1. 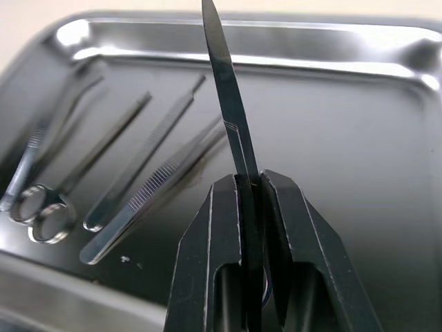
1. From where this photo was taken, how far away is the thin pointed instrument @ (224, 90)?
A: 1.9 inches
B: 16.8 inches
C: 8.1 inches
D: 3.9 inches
D: 3.9 inches
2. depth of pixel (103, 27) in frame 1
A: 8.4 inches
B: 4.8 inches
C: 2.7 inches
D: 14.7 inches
A: 8.4 inches
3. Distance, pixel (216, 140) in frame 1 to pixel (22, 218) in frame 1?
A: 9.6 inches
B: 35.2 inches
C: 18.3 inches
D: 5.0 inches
D: 5.0 inches
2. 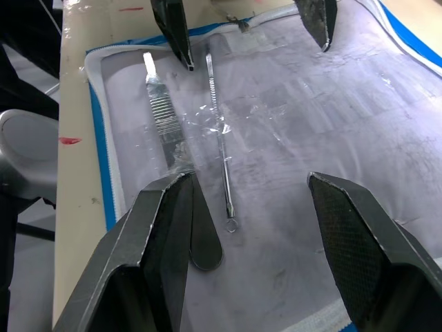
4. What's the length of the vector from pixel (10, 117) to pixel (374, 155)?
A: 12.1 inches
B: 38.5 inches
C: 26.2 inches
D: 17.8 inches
A: 12.1 inches
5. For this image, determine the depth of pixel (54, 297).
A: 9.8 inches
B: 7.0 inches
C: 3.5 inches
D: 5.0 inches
C: 3.5 inches
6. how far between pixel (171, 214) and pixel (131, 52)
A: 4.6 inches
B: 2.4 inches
A: 4.6 inches
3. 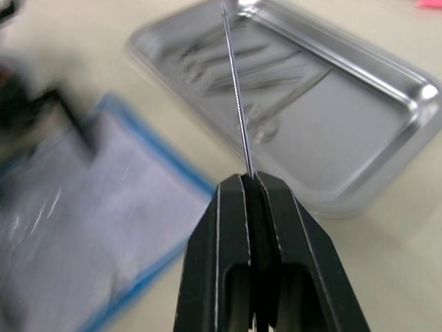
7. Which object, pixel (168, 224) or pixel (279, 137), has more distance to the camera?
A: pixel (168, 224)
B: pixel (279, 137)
B: pixel (279, 137)
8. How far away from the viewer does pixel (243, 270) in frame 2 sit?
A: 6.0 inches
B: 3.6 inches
B: 3.6 inches
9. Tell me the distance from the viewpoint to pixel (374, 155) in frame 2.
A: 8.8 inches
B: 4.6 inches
B: 4.6 inches
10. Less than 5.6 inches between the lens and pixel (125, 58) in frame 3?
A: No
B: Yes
A: No
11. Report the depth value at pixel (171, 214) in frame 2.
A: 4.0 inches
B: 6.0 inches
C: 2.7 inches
C: 2.7 inches
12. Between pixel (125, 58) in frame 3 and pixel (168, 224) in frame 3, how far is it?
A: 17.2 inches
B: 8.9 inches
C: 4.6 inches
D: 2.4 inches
B: 8.9 inches
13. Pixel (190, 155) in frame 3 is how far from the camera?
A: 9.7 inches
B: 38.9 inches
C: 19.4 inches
A: 9.7 inches
